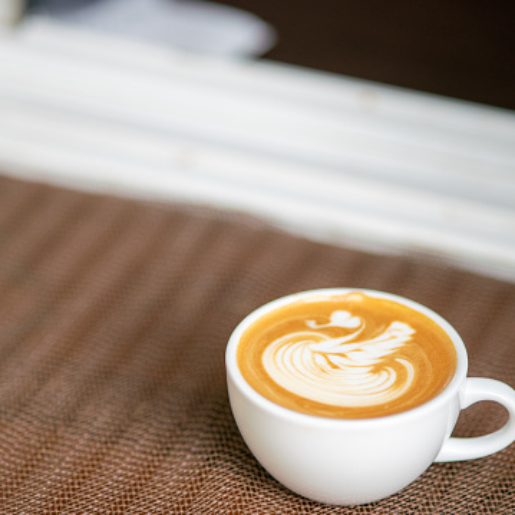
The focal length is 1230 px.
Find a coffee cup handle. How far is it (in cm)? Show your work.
Location: (495, 438)
Opposite edges: (458, 461), (508, 386)
Apparent size = √((508 − 458)² + (461 − 386)²) = 90 px
True size ≈ 3.8 cm
Depth = focal length × true size ÷ apparent size = 1230 × 3.8 ÷ 90 = 51.9 cm
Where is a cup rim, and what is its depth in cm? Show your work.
Location: (343, 422)
Opposite edges: (225, 359), (466, 365)
Apparent size = √((466 − 225)² + (365 − 359)²) = 241 px
True size ≈ 9.8 cm
Depth = focal length × true size ÷ apparent size = 1230 × 9.8 ÷ 241 = 50.0 cm
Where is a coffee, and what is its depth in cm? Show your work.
Location: (346, 355)
Opposite edges: (237, 352), (455, 360)
Apparent size = √((455 − 237)² + (360 − 352)²) = 218 px
True size ≈ 9.5 cm
Depth = focal length × true size ÷ apparent size = 1230 × 9.5 ÷ 218 = 53.6 cm
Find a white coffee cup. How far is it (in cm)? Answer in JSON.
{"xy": [363, 441], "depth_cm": 48.4}
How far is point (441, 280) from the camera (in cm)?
69.0
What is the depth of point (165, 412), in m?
0.593
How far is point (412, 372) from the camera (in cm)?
52.0
